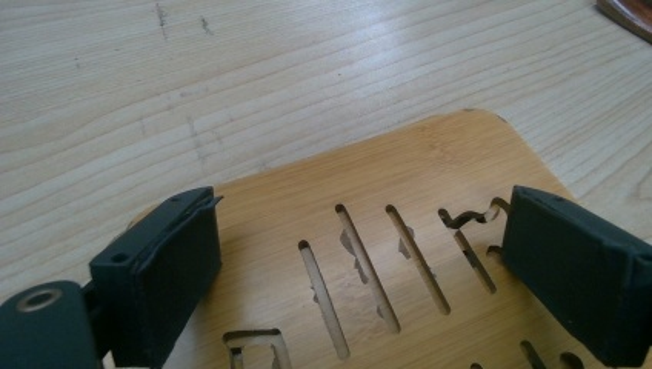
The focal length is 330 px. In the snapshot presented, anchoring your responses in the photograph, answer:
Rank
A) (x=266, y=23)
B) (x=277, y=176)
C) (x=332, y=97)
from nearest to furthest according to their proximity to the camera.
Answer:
(x=277, y=176) < (x=332, y=97) < (x=266, y=23)

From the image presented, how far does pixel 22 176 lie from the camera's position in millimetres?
126

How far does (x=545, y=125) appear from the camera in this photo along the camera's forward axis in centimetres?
13.8

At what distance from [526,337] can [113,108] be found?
0.569 ft

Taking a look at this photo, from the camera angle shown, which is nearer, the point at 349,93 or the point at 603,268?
the point at 603,268

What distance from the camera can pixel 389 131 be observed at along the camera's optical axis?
0.127 meters

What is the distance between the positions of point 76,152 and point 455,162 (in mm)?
147

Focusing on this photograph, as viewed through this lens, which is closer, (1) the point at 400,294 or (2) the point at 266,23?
(1) the point at 400,294

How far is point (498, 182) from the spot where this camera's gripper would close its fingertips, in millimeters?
51

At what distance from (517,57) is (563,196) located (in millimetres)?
84

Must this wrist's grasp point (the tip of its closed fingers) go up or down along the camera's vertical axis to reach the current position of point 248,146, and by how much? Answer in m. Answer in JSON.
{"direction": "up", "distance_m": 0.023}

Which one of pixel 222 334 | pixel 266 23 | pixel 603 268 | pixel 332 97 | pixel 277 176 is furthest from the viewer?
pixel 266 23

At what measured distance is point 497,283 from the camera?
0.318 feet

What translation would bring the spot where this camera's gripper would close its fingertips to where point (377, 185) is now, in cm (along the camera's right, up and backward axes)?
(0.8, 0.7, -0.1)

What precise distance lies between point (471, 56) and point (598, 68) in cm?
5.9

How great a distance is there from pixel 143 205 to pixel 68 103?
0.070 metres

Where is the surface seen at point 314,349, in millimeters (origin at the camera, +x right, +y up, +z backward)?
(-3, -44, -88)

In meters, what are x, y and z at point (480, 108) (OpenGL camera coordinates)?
(0.066, 0.033, -0.143)

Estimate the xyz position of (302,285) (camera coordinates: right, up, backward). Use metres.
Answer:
(-0.007, -0.029, -0.097)

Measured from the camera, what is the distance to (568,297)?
0.070 metres

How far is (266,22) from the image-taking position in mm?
175

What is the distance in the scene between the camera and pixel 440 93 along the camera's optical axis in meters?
0.147

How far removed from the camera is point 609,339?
0.201 ft

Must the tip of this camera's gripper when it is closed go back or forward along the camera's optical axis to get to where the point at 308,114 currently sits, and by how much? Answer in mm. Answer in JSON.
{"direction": "forward", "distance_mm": 28}

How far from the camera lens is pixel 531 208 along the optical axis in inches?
3.11

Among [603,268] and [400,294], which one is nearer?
[603,268]

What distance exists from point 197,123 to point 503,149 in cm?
12.1
